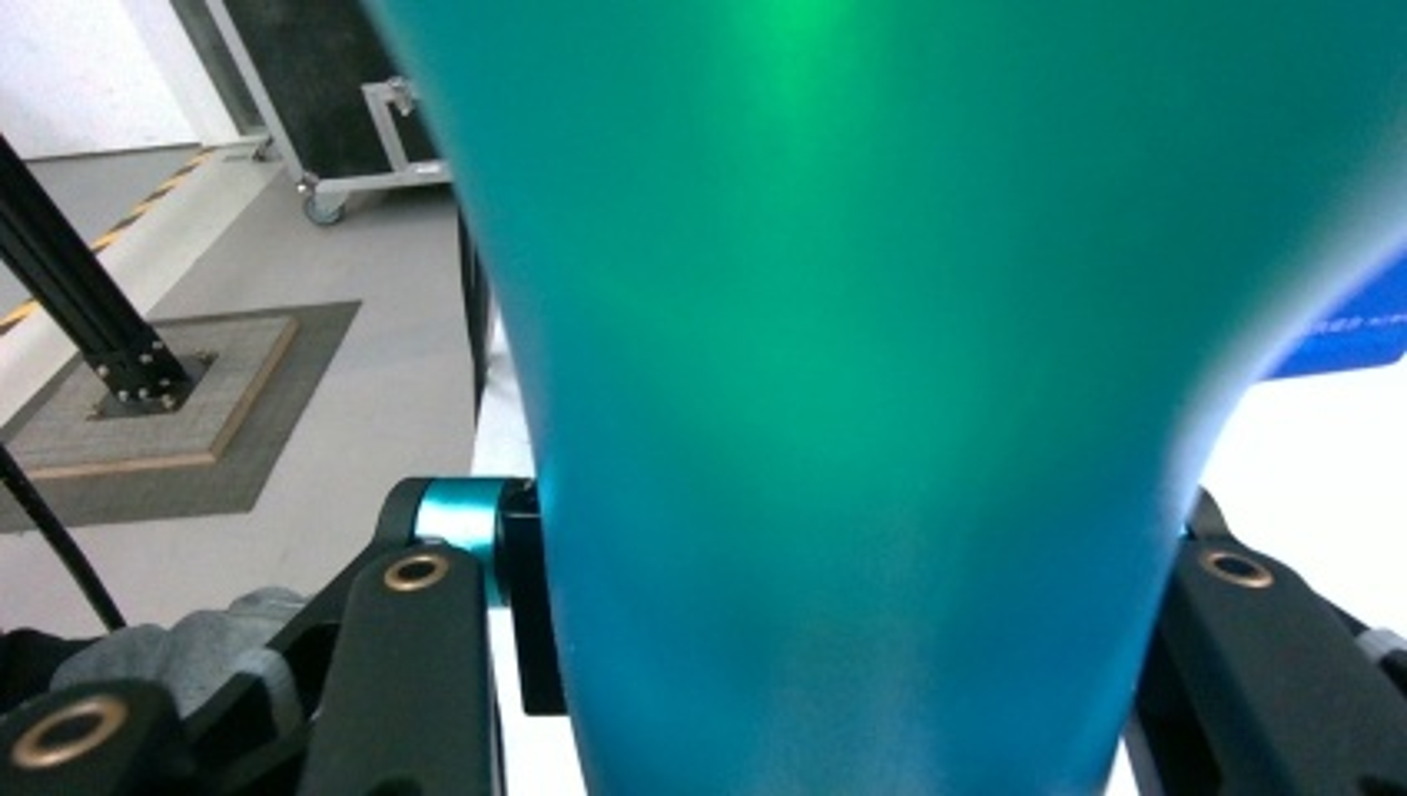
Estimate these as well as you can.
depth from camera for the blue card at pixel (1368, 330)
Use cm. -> about 27.9 cm
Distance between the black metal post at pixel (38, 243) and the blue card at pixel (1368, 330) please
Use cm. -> about 203.3 cm
